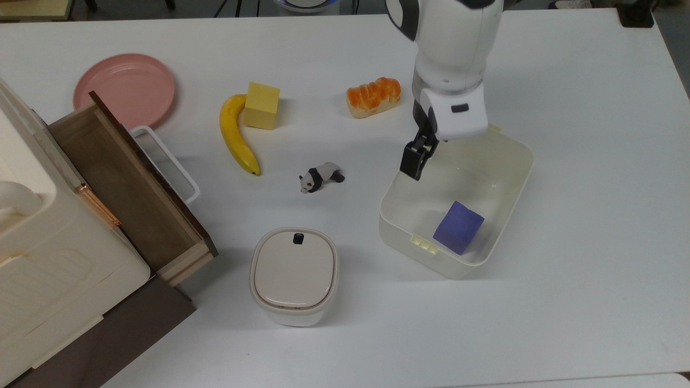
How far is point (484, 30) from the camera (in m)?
0.51
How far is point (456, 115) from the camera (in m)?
0.59
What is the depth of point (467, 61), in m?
0.54
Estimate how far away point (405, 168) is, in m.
0.73
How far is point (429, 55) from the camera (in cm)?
55.5
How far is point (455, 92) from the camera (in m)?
0.59
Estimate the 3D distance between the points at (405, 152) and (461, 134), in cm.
12.0
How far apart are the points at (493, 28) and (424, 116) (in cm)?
16.8
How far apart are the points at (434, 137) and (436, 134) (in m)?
0.10
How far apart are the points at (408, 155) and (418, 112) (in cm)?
6.5
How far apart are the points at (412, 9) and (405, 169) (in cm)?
24.8
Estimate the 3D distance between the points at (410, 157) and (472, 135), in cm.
12.6
